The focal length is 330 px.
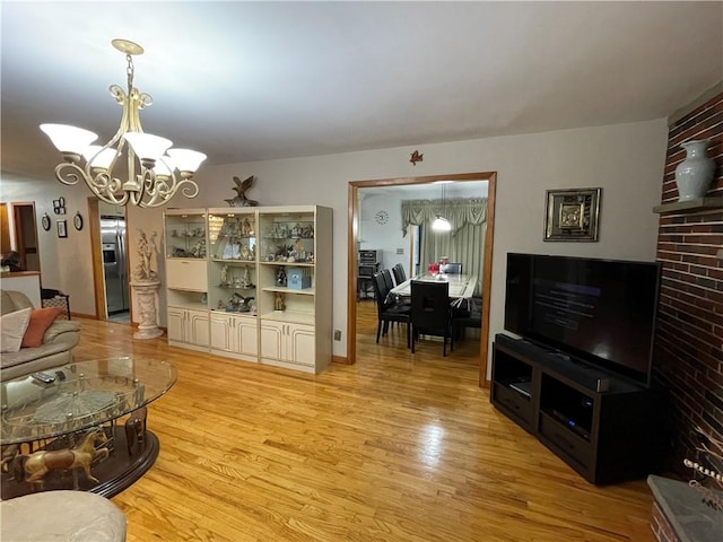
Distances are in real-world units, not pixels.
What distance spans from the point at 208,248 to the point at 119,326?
2595 millimetres

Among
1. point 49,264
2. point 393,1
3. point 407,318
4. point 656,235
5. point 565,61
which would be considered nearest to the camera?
point 393,1

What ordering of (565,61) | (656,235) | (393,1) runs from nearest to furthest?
(393,1) < (565,61) < (656,235)

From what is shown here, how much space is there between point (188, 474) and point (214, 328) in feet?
7.17

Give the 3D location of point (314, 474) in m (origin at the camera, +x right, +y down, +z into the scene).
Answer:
(-0.29, 1.26, 2.05)

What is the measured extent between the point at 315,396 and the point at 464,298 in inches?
95.1

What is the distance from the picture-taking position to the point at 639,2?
126 centimetres

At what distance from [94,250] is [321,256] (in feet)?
14.5

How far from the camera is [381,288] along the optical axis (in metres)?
4.65

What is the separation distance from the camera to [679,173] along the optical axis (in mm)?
1970

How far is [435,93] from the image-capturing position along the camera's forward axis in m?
2.07

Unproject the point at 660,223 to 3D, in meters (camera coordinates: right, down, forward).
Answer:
(2.28, -0.37, 2.53)

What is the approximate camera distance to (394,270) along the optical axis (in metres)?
6.00

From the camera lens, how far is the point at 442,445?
7.73 ft

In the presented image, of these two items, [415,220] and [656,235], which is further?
[415,220]

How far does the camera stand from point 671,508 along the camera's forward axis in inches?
59.1

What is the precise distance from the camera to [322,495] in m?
1.90

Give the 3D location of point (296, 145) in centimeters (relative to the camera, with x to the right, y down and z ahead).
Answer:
(-64, -124, 329)

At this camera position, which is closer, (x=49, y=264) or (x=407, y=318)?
(x=407, y=318)

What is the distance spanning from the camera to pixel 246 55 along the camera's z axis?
165cm

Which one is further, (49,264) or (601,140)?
(49,264)

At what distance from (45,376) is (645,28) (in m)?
3.91

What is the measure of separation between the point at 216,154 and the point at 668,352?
4.37m
